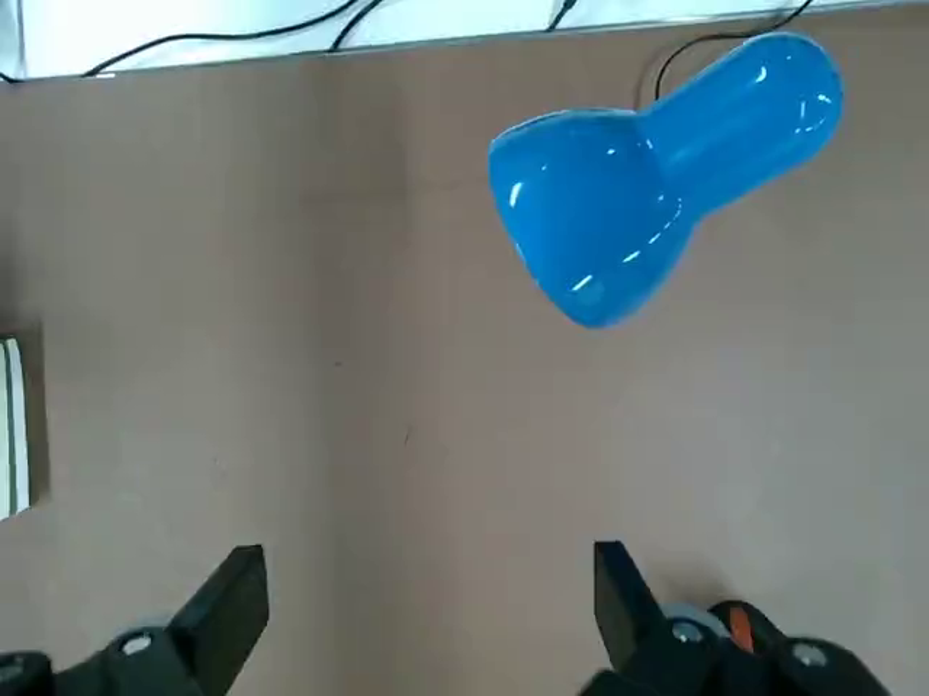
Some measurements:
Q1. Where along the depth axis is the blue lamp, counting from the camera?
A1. 231 millimeters

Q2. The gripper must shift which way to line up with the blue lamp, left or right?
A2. right

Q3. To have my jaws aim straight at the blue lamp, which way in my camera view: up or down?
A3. up

